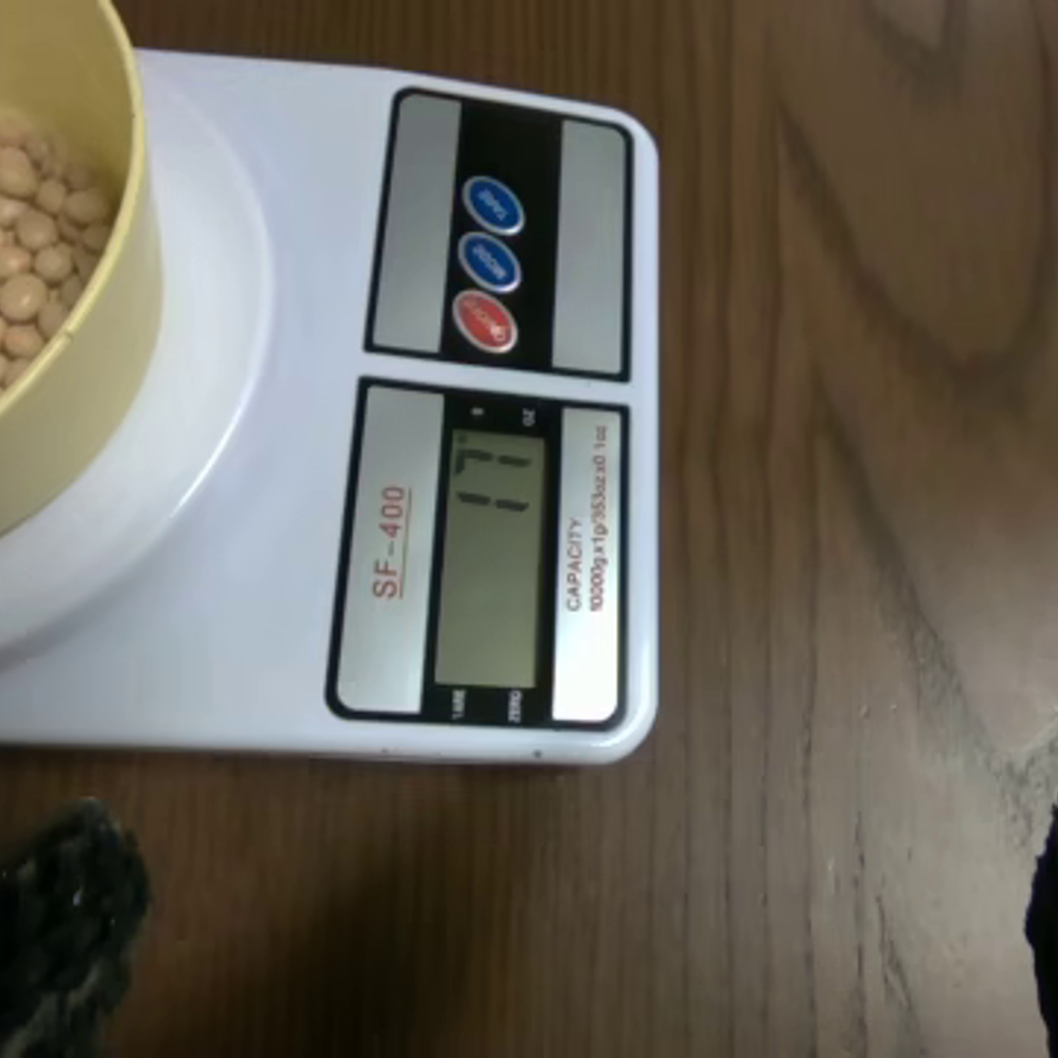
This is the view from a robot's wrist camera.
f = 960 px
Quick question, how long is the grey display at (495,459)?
51 millimetres
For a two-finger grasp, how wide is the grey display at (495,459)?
19 millimetres
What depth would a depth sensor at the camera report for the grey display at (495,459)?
194 millimetres
